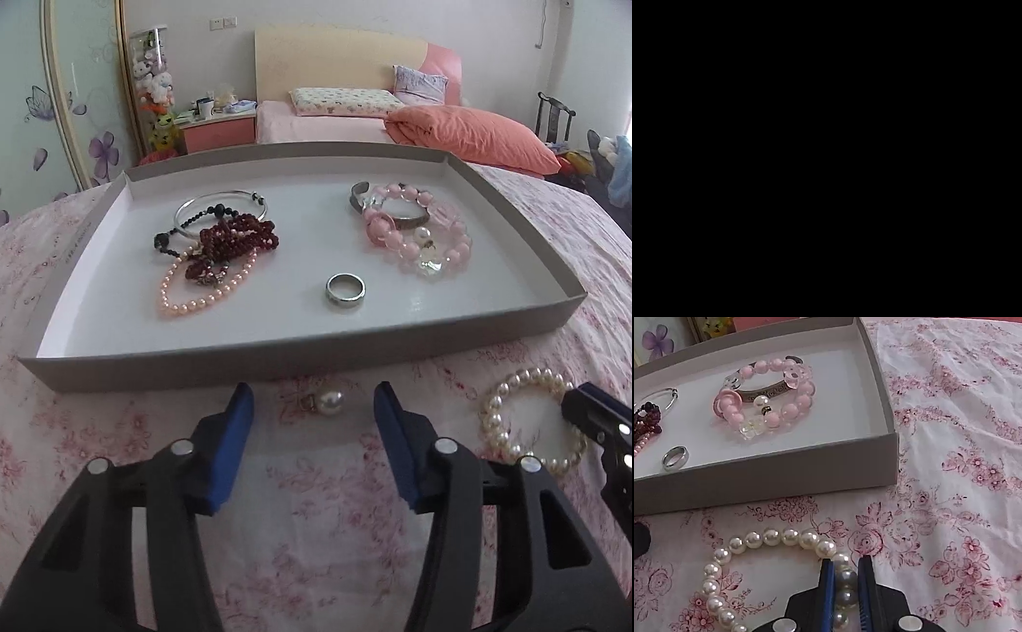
Depth-wise, which is further back, the tray at pixel (711, 488) or the spot at pixel (787, 584)? Reply in plain English.
The tray at pixel (711, 488), by depth.
At what distance from the camera does the spot at pixel (750, 385) appear? Reply in plain English.
Approximately 9.6 inches.
The spot at pixel (744, 386) — depth? Reply in plain English.
It's 9.5 inches away.
Find the distance between the spot at pixel (909, 568) and the camera. Reply in plain English.
4.8 inches, roughly.
